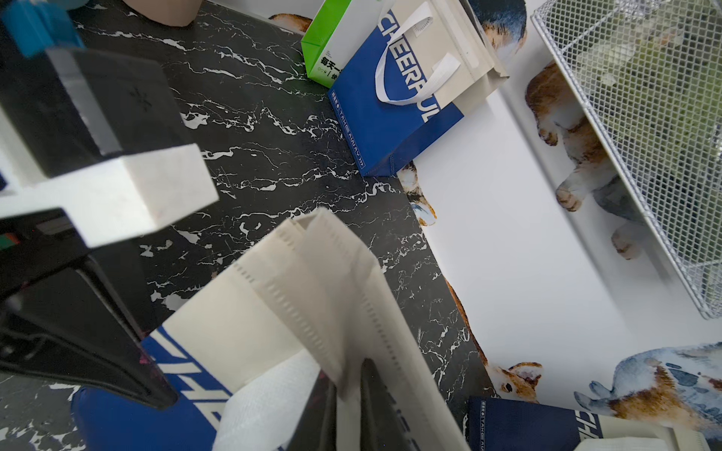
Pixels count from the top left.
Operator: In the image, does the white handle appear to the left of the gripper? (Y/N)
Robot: N
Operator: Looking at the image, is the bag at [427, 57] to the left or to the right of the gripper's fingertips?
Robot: right
